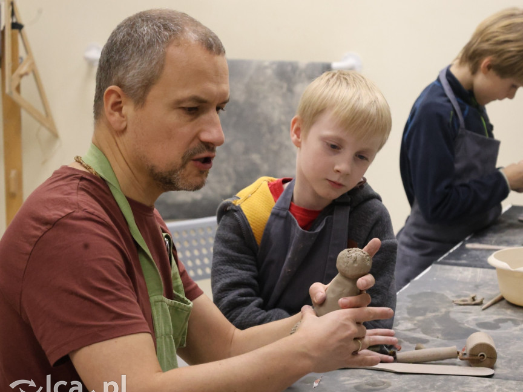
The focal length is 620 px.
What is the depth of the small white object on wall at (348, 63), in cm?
363.3
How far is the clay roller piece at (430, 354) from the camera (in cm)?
142.3
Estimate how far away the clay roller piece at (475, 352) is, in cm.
138.4
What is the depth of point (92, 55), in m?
3.62
